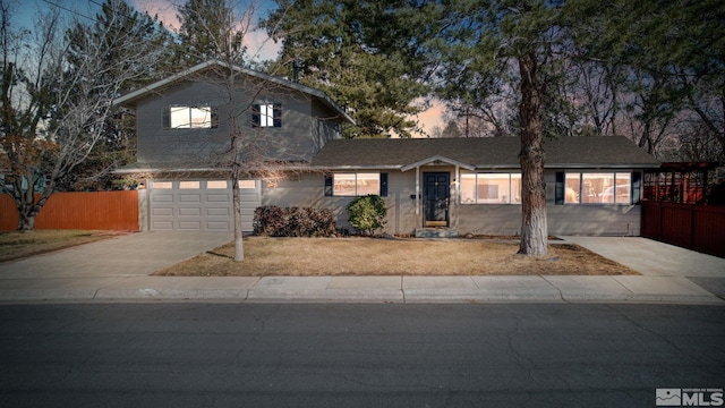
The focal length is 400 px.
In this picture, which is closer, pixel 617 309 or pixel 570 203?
pixel 617 309

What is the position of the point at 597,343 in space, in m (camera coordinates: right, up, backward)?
(3.08, -1.83, -5.22)

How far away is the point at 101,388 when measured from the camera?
4.14 m

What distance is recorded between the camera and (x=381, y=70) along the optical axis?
1036 centimetres

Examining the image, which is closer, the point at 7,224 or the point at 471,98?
the point at 471,98

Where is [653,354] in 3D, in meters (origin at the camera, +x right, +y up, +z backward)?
(3.56, -1.84, -4.89)

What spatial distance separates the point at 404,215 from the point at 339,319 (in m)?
10.3

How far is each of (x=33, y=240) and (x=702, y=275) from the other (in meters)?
20.5

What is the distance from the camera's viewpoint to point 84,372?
14.8 ft

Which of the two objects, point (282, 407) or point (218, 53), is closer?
point (282, 407)

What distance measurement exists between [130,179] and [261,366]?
15166 millimetres

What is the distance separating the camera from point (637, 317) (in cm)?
629

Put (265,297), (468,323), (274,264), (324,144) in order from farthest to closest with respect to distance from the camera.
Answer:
(324,144) > (274,264) > (265,297) > (468,323)

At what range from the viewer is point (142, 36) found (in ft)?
70.8

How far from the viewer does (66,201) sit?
18531mm

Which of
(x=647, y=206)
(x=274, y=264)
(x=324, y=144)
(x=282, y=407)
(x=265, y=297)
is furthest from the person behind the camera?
(x=324, y=144)

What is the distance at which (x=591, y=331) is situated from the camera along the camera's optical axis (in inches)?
224

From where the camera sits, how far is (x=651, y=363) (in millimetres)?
4625

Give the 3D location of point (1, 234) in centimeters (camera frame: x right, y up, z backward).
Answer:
(-1504, -125, -1662)

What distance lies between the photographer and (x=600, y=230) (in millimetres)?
15836

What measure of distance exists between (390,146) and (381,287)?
11348 millimetres

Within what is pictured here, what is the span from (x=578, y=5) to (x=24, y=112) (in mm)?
21313

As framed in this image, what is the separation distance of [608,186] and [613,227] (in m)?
1.63
